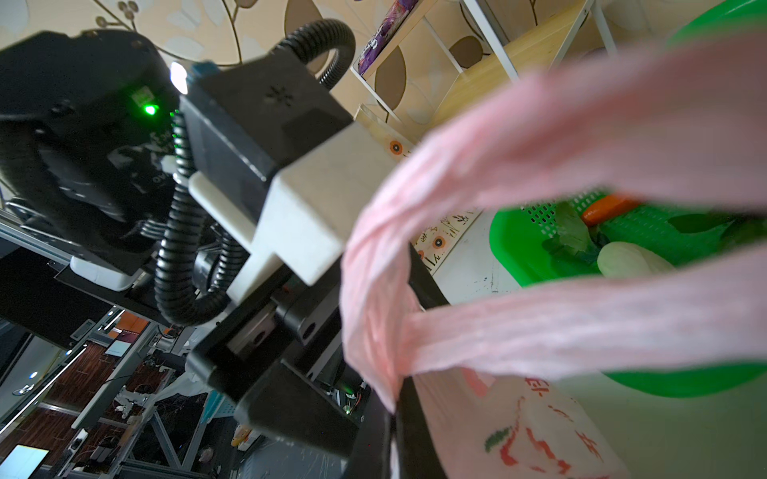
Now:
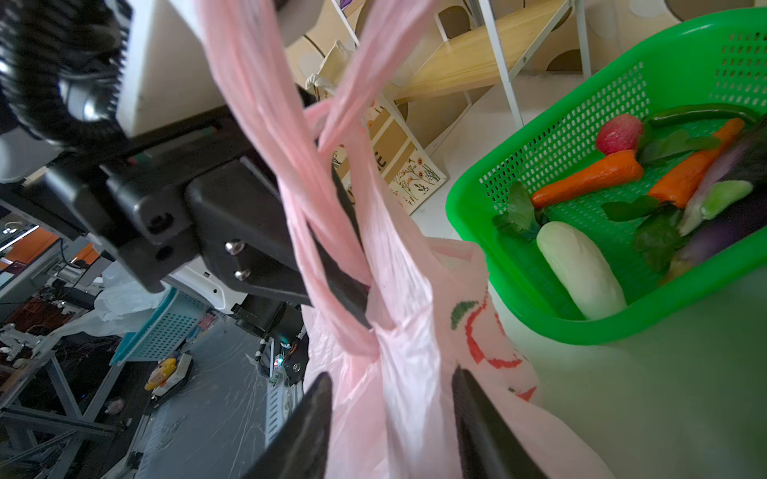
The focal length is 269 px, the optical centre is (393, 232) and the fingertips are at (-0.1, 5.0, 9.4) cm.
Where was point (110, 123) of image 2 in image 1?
[218, 290]
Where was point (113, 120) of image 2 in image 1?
[221, 288]
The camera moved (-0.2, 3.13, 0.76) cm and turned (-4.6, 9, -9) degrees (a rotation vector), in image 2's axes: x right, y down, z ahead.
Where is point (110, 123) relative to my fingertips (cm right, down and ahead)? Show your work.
Same point in image 1: (218, 290)
Lens distortion: small, but non-square pixels can throw off triangulation
Estimated depth ≈ 9.1 cm
Right of the camera ≈ -9.6 cm
Down from the camera ≈ -3.5 cm
From the fingertips = (right, down, depth) - fingertips = (-9.6, -3.5, 9.1) - (-0.1, 5.0, 9.4) = (-9.5, -8.5, -0.3) cm
Is that point where the fingertips would close? no
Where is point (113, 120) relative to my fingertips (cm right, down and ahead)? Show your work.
Same point in image 1: (221, 288)
Lens distortion: small, but non-square pixels can throw off triangulation
Estimated depth ≈ 9.1 cm
Right of the camera ≈ -9.5 cm
Down from the camera ≈ -3.6 cm
From the fingertips = (right, down, depth) - fingertips = (-9.5, -3.6, 9.1) - (-0.1, 5.0, 9.4) = (-9.4, -8.6, -0.3) cm
Is that point where the fingertips would close? no
